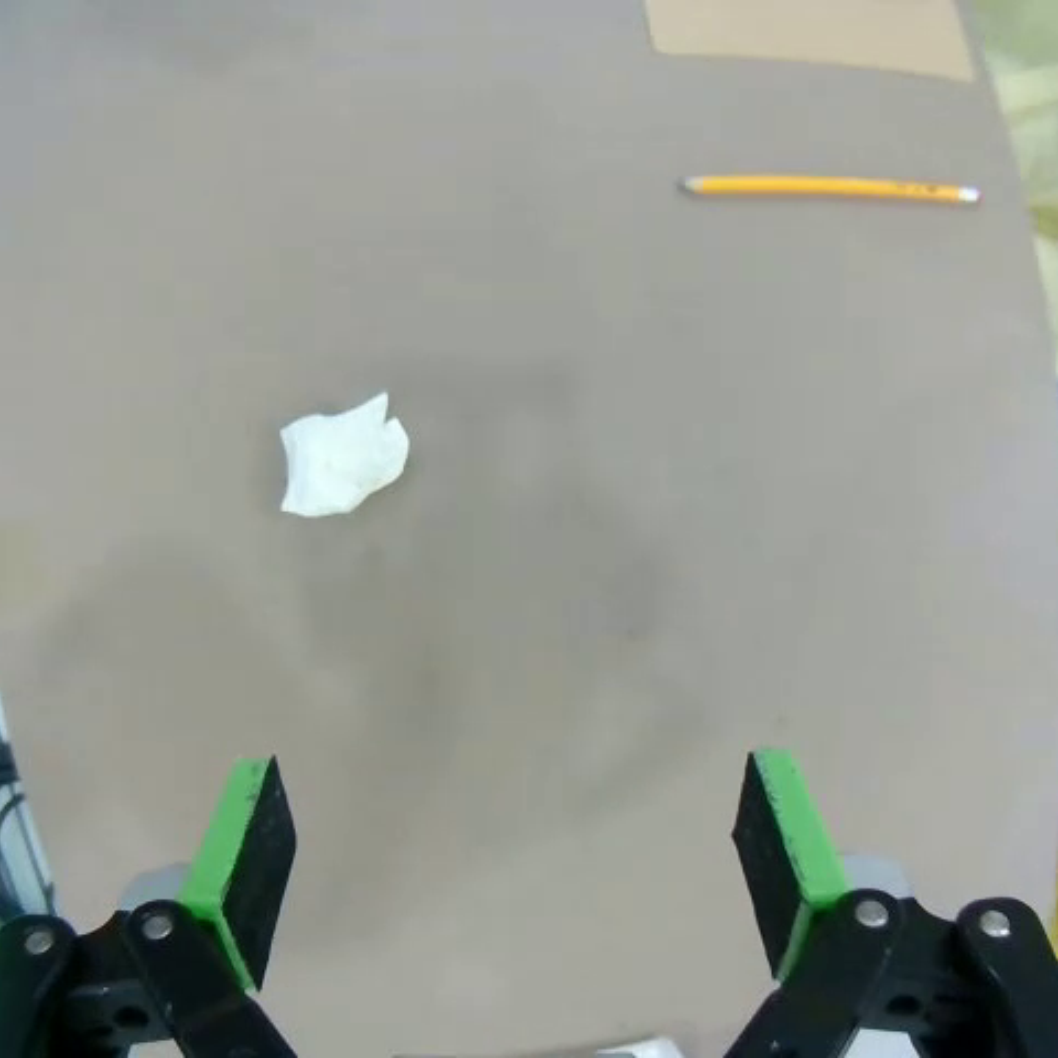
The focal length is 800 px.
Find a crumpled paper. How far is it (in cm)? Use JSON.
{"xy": [342, 459], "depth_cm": 32.2}
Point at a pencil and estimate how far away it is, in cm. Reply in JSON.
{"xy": [832, 188], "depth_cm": 35.9}
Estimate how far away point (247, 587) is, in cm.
34.9
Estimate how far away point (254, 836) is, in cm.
11.0
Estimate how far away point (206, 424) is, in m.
0.34
